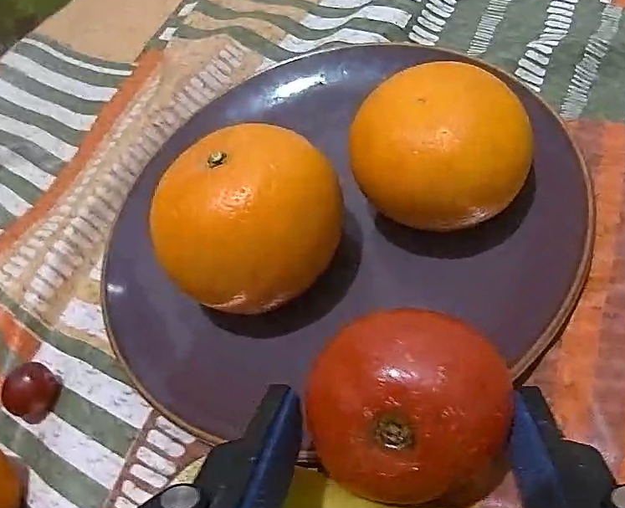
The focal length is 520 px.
**Question:** Distance of point (493, 199) from the lens? Use cm. Reply in plain English.
**Answer:** The z-distance from the camera to point (493, 199) is 15.7 cm.

**Question:** closer to camera: point (102, 484) or point (531, 6)? Reply in plain English.
**Answer:** Measured from the camera, the closer of point (102, 484) and point (531, 6) is point (102, 484).

**Question:** What is the depth value of point (409, 110)? Use cm. Reply in plain English.
**Answer:** Looking through the camera, point (409, 110) is about 16.0 cm away.

**Question:** Distance from camera: which is greater, point (494, 43) or point (432, 251)? Reply in plain English.
**Answer:** When point (494, 43) and point (432, 251) are compared by camera distance, the farther is point (494, 43).

**Question:** Guess how far point (595, 402) is from the lens. Use cm. Reply in plain English.
**Answer:** The distance from the camera to point (595, 402) is 12.5 cm.

